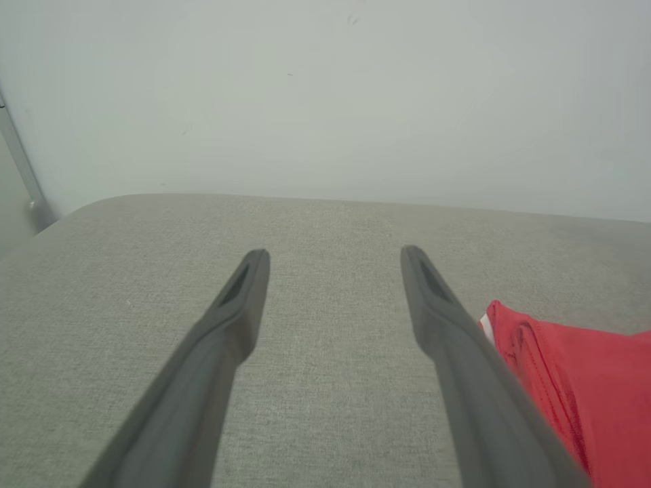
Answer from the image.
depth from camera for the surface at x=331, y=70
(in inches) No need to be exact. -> 23 inches, roughly.
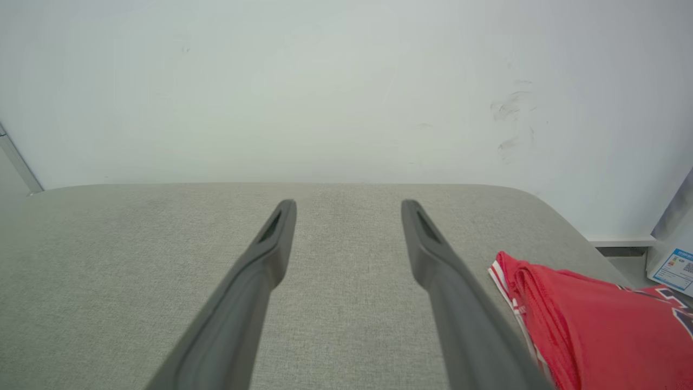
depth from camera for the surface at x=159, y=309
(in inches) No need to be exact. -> 11 inches, roughly.
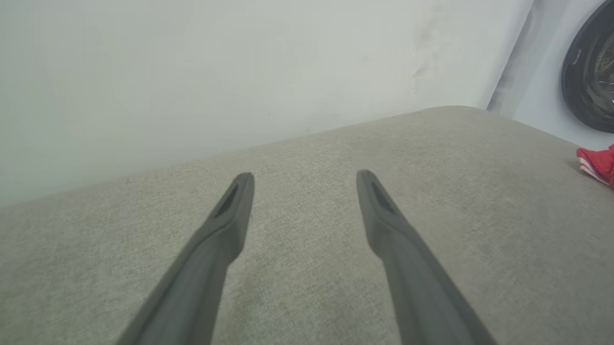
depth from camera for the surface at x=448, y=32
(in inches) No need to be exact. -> 25 inches, roughly.
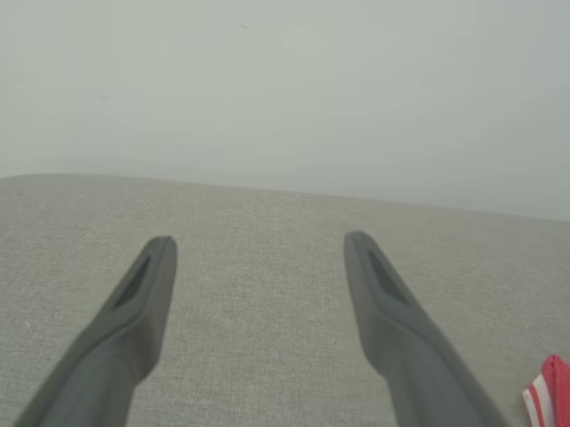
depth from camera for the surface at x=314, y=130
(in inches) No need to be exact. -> 26 inches, roughly.
